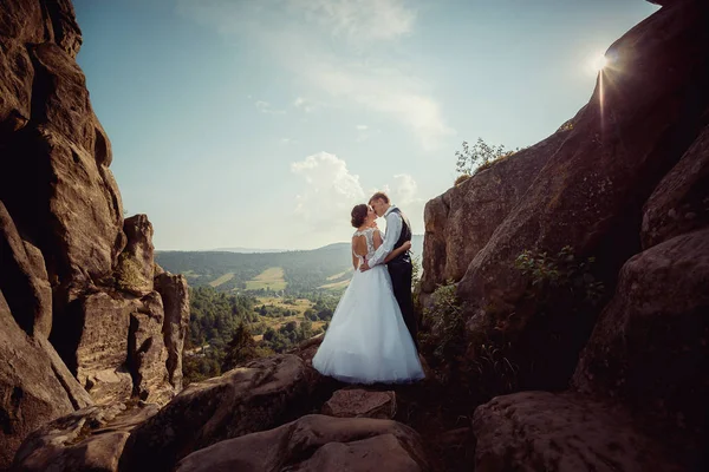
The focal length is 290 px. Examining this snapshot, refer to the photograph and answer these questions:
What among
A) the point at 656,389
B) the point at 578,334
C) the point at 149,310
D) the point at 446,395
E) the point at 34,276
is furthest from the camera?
the point at 149,310

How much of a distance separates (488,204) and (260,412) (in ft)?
37.3

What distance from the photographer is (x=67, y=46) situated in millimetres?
19844

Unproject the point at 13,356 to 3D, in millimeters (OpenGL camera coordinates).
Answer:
(-11658, -4142, -9844)

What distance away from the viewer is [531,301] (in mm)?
5219

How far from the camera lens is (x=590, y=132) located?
582 cm

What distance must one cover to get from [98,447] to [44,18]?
26.5 m

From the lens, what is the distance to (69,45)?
1994 cm

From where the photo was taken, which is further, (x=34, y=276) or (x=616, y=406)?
(x=34, y=276)

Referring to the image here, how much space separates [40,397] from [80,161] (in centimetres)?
1347

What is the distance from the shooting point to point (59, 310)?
51.4ft

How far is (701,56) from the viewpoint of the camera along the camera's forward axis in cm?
465

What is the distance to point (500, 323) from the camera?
5.45 meters

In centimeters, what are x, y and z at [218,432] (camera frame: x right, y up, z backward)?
(-244, -352, -516)

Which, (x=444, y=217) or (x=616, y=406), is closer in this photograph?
(x=616, y=406)

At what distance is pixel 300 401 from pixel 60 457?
12.2 ft

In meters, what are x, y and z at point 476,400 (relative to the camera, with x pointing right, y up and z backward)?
(2.19, -2.95, -5.16)

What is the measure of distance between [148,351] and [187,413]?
1923cm

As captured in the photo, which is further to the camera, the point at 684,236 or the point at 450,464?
the point at 450,464

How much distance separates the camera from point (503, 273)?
6004 mm

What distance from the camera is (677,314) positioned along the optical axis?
106 inches

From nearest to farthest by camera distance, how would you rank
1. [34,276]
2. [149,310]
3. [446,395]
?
[446,395], [34,276], [149,310]

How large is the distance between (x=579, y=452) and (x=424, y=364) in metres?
4.42
